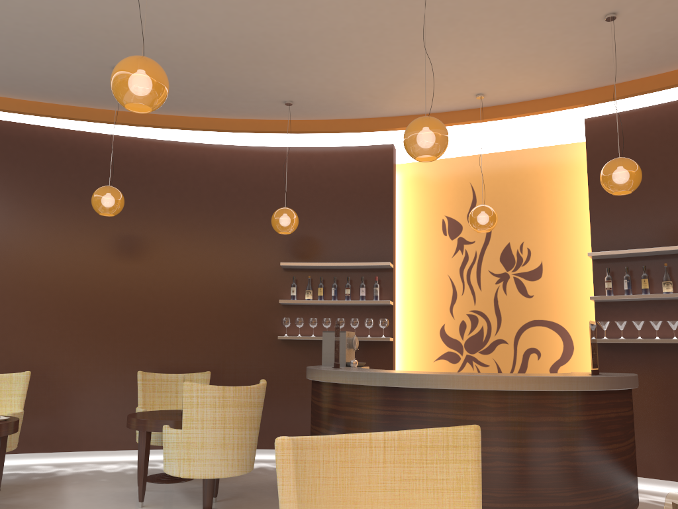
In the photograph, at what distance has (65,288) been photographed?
6.72 meters

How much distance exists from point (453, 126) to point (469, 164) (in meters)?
0.90

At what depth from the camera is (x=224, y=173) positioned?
737 cm

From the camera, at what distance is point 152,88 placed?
304cm

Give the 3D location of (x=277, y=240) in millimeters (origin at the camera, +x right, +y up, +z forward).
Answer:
(-759, 168, 7279)

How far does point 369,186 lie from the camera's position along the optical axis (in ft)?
23.9

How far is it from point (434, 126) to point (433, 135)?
6 centimetres

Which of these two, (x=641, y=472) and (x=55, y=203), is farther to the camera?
(x=55, y=203)

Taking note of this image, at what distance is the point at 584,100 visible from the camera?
20.3 ft

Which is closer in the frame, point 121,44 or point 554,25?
point 554,25

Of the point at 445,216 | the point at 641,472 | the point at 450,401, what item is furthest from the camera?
the point at 445,216

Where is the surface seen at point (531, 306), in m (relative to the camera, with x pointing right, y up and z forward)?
(2.32, -0.63, 7.07)

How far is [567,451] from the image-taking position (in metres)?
4.07

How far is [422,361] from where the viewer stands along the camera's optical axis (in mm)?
7518

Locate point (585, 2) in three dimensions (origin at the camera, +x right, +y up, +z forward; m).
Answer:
(1.95, 1.99, 4.65)

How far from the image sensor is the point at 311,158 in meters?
7.44

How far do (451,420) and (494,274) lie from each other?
3544mm

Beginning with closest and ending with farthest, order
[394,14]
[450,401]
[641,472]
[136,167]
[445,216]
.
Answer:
1. [450,401]
2. [394,14]
3. [641,472]
4. [136,167]
5. [445,216]

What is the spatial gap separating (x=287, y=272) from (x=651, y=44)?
4.47 meters

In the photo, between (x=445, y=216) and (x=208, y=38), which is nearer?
(x=208, y=38)

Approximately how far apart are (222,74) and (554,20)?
125 inches

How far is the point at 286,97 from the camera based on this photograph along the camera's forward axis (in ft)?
21.2

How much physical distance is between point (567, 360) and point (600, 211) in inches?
70.5
